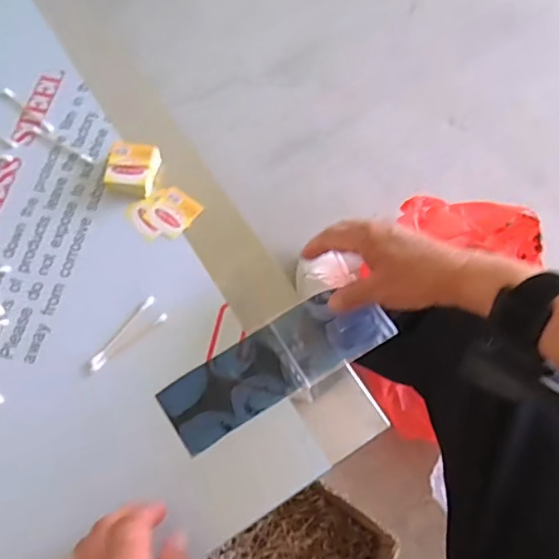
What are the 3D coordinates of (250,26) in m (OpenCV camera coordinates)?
(-0.063, -0.561, 1.196)

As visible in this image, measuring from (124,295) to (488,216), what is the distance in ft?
2.033

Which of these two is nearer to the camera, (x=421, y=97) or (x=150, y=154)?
(x=150, y=154)

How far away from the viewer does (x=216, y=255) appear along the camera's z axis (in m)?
0.488

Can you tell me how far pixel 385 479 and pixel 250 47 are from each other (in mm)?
908

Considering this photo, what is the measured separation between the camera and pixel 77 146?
0.528m

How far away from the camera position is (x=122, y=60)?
0.571 metres

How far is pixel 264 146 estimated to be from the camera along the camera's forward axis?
3.595ft

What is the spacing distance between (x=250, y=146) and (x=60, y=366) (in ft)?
2.400

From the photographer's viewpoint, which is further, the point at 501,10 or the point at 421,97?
the point at 501,10

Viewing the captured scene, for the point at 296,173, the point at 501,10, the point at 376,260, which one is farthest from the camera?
the point at 501,10

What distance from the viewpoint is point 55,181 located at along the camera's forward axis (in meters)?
0.512

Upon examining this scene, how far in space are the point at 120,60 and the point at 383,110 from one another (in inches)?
27.62

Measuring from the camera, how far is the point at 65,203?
19.83 inches

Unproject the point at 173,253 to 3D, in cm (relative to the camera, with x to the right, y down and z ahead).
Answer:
(-9.6, -2.4, 49.1)

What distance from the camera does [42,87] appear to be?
0.555m

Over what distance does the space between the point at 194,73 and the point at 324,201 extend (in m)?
0.381

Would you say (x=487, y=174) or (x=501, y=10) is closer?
(x=487, y=174)

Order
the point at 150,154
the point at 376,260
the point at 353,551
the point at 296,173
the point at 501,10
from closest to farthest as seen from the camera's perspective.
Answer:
the point at 376,260 < the point at 150,154 < the point at 353,551 < the point at 296,173 < the point at 501,10

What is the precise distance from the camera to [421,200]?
0.890 metres

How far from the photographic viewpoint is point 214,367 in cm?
44.7

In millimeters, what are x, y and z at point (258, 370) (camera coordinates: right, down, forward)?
(-18, 75, 448)

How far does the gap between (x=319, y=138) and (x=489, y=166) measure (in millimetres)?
361
